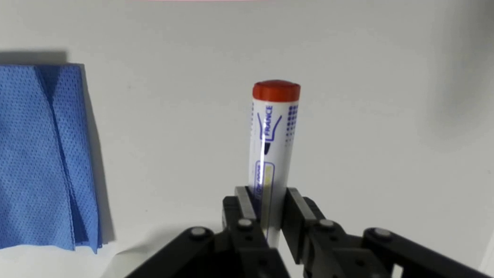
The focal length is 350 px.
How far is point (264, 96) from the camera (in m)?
0.137
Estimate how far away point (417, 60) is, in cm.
27.4
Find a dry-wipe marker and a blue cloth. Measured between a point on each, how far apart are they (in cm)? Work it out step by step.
Dry-wipe marker: pixel (276, 93), depth ≈ 13.5 cm
Blue cloth: pixel (9, 110), depth ≈ 29.5 cm
Difference across the image ≈ 19.7 cm
Depth difference = 29.5 − 13.5 = 16.0 cm
Distance = √(difference across the image² + depth difference²) = √(19.7² + 16.0²) = 25.4 cm
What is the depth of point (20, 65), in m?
0.273
